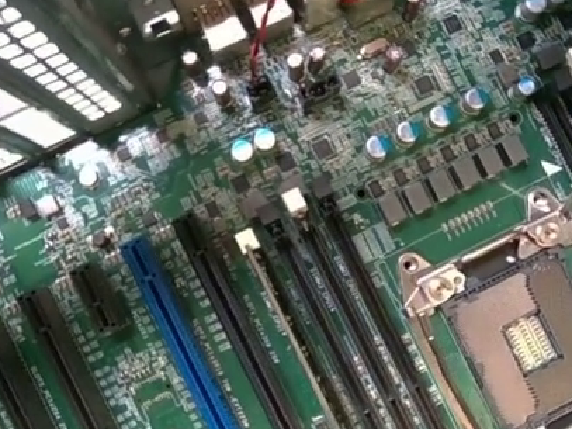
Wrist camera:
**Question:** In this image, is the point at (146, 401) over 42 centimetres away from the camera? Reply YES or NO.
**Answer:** NO

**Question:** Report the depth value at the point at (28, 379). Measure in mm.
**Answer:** 205 millimetres

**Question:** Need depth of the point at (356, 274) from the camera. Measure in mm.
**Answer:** 201 millimetres

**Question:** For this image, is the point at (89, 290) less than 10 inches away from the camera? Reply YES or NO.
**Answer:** YES

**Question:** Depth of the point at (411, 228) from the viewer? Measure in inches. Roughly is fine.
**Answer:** 8 inches

